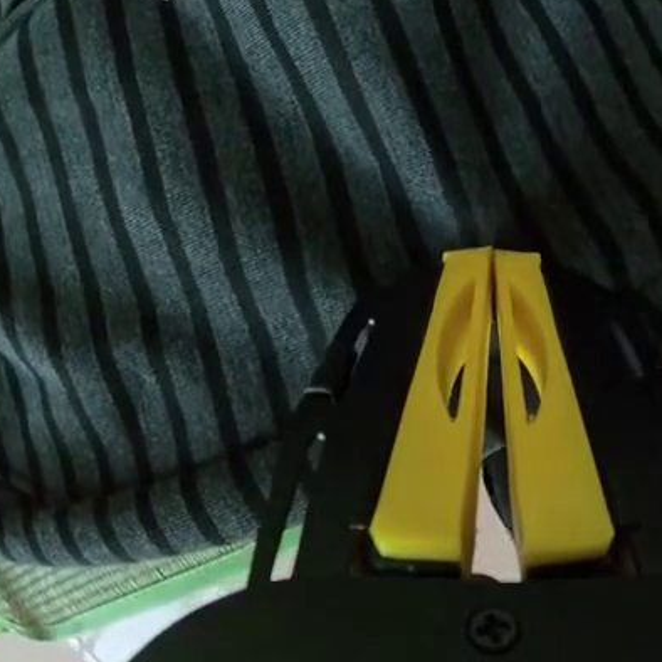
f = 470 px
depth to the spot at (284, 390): 8.4 in
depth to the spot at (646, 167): 6.5 in
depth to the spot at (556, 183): 6.8 in
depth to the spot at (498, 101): 6.9 in
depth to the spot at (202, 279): 8.5 in
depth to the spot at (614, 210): 6.7 in
